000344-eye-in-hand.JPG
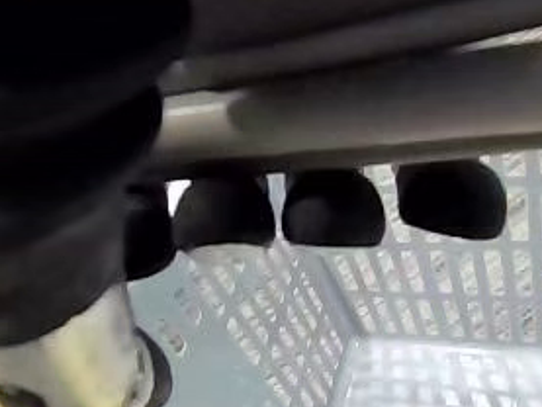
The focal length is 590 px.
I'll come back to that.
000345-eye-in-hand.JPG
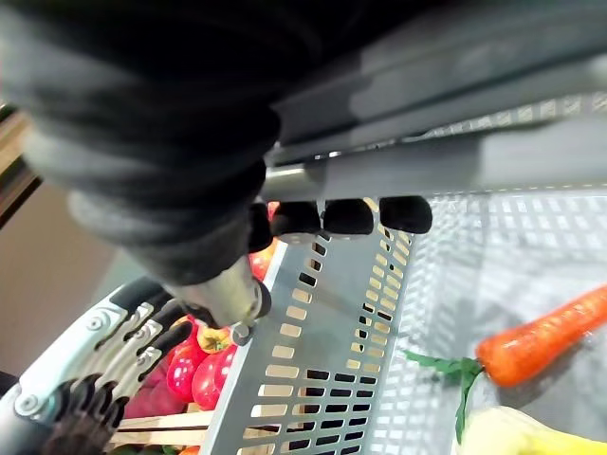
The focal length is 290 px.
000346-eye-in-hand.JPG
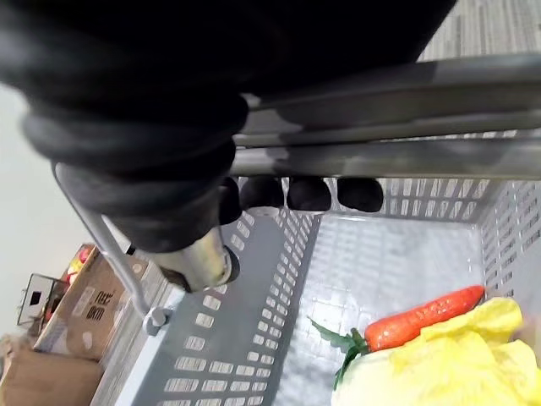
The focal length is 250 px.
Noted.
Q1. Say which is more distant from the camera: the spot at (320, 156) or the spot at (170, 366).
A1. the spot at (170, 366)

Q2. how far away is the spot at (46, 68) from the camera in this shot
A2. about 3.7 cm

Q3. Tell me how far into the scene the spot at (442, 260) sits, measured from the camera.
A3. about 30.7 cm

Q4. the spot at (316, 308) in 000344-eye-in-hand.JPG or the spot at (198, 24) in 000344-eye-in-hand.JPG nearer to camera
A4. the spot at (198, 24) in 000344-eye-in-hand.JPG

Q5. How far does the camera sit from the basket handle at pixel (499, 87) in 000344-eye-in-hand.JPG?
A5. about 7.2 cm

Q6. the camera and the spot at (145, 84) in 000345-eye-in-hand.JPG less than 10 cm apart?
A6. yep

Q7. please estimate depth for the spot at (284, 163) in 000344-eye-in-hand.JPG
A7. about 8.8 cm

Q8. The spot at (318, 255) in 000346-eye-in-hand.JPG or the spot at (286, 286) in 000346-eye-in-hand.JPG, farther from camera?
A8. the spot at (318, 255) in 000346-eye-in-hand.JPG

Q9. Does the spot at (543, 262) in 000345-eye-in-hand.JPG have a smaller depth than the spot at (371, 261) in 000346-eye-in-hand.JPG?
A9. yep

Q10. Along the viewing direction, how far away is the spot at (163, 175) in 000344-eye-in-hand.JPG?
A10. about 9.5 cm

